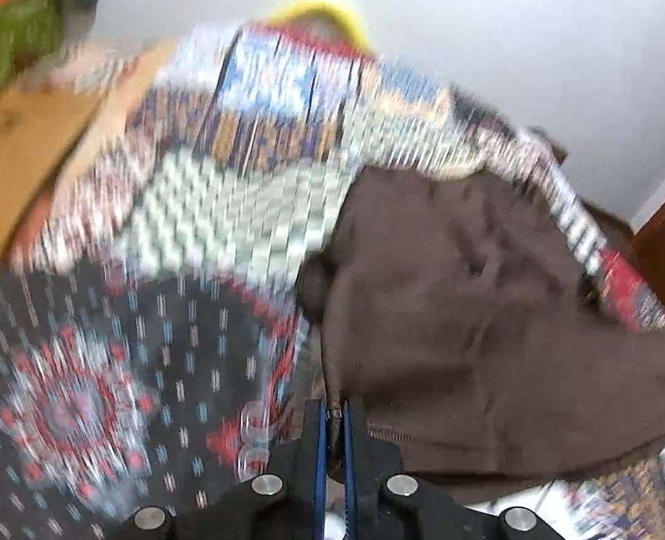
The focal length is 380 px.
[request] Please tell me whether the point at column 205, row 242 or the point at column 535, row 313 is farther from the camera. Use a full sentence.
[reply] Between the point at column 205, row 242 and the point at column 535, row 313, the one lying at greater depth is the point at column 205, row 242.
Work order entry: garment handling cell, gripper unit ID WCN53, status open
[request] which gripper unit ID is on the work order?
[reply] Unit ID WCN53
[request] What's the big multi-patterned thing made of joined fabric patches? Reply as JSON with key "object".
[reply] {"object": "patchwork bedspread"}
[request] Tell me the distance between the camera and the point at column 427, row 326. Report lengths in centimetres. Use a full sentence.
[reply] The point at column 427, row 326 appears at a camera distance of 24.0 cm.
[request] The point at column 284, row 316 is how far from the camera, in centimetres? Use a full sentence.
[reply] Along the camera's viewing axis, the point at column 284, row 316 is 24.2 cm out.
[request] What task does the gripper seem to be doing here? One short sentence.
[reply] It seems to be handling or folding a garment laid out on a bed.
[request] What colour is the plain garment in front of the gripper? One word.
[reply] Brown
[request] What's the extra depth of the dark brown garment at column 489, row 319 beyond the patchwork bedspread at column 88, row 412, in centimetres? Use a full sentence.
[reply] The distance from the camera to the dark brown garment at column 489, row 319 exceeds that to the patchwork bedspread at column 88, row 412 by 8.6 cm.
